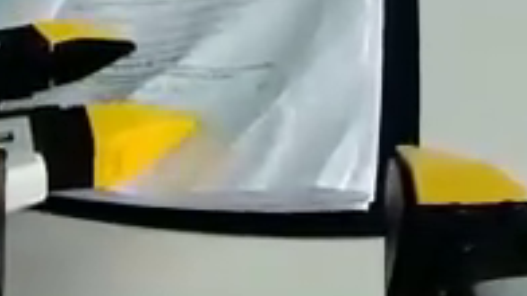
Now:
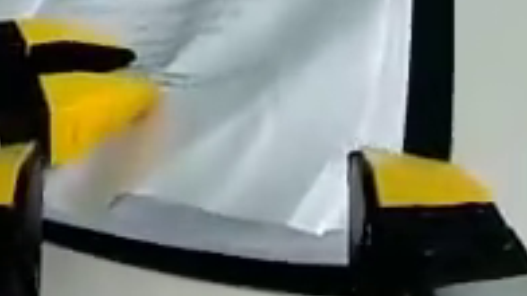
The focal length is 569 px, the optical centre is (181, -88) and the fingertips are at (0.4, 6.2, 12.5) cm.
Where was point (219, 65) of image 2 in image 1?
[228, 60]
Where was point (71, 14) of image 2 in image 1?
[86, 20]
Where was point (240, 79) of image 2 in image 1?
[250, 72]
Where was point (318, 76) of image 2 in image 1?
[320, 74]
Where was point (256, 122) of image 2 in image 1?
[279, 116]
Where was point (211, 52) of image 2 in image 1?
[219, 49]
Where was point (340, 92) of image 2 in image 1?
[332, 81]
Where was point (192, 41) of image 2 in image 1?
[200, 40]
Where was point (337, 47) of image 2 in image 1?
[332, 48]
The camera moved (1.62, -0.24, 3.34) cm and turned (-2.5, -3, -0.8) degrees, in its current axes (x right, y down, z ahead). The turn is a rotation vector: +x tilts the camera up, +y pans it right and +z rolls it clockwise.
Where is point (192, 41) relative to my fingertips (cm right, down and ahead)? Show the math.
Same point in image 1: (200, 40)
Lens distortion: small
With the camera's turn undone = (200, 40) rotated by (2.5, 3, 0.8) degrees = (228, 15)
Parallax in x = 228 - 192 = 36 px
Pixels from centre = 228 - 181 = 47 px
Depth = (focal length · move right - pixels from centre · move ahead) / parallax = (569 · 1.62 - 47 · 3.34) / 36 = (921.78 - 156.98) / 36 = 764.8 / 36 = 21.2 cm
Right of the camera = (x - centre x) · depth / focal length = (192 - 181) · 21.2 / 569 = 0.4 cm
Down from the camera = (y - centre y) · depth / focal length = (41 - (-88)) · 21.2 / 569 = 4.8 cm
Offset = (right, down, depth) - fingertips = (0.4, 4.8, 21.2) - (0.4, 6.2, 12.5) = (0.0, -1.4, 8.7) cm
Would the fingertips close on that exact spot? no
